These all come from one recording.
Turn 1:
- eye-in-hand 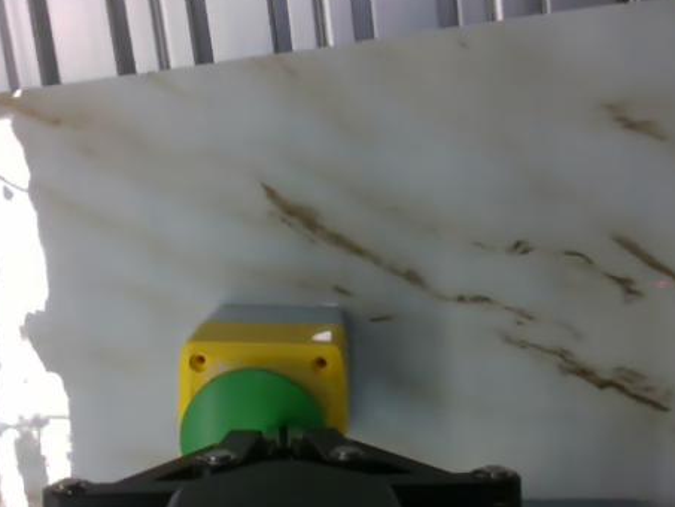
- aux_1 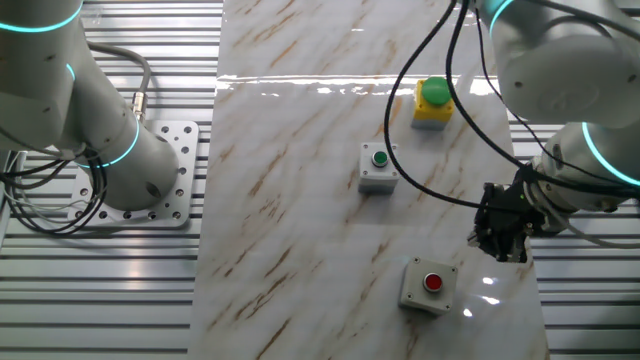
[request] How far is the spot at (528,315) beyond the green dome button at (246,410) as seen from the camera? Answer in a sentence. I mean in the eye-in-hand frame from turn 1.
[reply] Relative to the green dome button at (246,410), the spot at (528,315) is further back by 83mm.
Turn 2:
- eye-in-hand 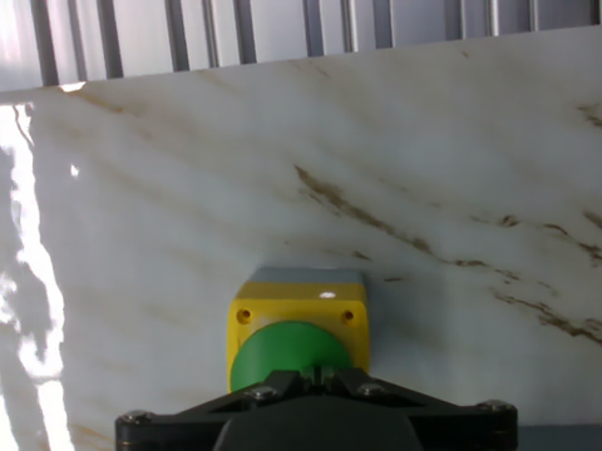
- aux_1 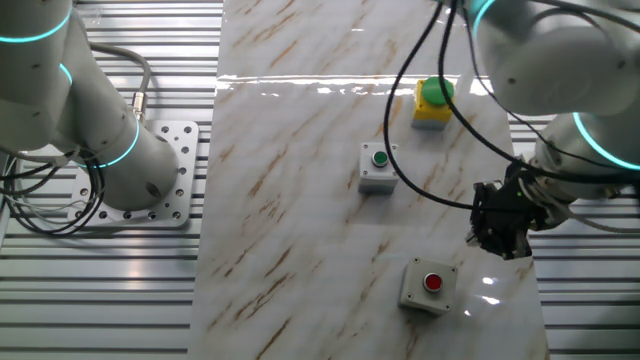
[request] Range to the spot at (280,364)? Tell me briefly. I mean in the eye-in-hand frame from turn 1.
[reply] The spot at (280,364) appears at a camera distance of 284mm.
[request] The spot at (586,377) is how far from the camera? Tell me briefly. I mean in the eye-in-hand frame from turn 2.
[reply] The depth of the spot at (586,377) is 346mm.
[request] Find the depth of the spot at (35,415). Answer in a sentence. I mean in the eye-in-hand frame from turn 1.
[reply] The estimated depth of the spot at (35,415) from the camera is 365mm.
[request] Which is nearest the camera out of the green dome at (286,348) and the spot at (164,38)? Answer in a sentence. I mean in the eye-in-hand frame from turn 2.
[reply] The nearer to the camera, of the green dome at (286,348) and the spot at (164,38), is the green dome at (286,348).
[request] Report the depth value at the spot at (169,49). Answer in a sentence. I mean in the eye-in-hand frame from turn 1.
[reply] By my estimate, the spot at (169,49) is 332mm from the camera.
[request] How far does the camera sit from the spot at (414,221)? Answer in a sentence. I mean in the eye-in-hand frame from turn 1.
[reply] The camera's distance to the spot at (414,221) comes out to 339mm.
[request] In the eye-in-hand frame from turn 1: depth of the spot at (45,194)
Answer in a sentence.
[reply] The estimated depth of the spot at (45,194) from the camera is 344mm.
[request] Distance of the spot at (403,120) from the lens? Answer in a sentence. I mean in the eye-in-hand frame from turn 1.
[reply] Seen from the camera, the spot at (403,120) lies at a depth of 331mm.
